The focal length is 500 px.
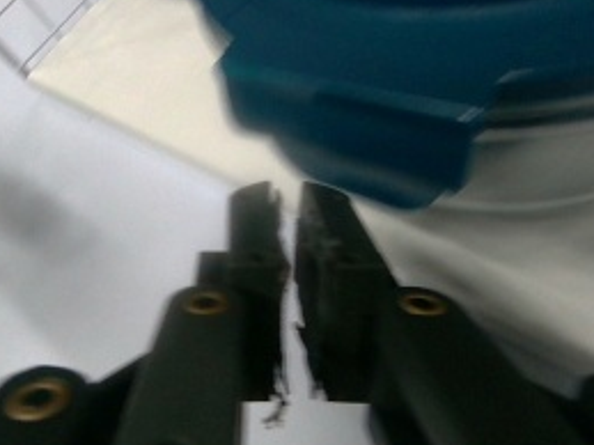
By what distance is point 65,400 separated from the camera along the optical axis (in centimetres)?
5.4

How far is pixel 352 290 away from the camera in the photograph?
0.252 ft

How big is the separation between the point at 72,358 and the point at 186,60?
131 mm

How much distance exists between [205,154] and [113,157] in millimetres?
59

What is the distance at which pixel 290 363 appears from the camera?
0.478 feet

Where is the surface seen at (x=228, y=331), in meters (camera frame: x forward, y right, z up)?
(0.064, -0.009, -0.014)

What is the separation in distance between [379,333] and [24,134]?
24.1 cm

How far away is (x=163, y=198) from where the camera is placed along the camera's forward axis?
194mm

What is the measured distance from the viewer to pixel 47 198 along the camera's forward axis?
0.215 m

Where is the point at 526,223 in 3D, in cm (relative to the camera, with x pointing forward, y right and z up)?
(13.6, 5.8, 0.0)

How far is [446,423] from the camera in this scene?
53 mm

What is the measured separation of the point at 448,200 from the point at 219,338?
0.324 feet

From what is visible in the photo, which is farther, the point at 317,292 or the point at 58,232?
the point at 58,232

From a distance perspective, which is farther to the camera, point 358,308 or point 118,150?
point 118,150

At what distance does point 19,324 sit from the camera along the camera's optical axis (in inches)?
7.24

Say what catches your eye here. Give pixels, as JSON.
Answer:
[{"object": "blue-lidded glass container", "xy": [487, 56]}]

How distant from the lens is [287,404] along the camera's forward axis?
0.142 meters

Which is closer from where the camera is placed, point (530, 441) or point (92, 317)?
point (530, 441)
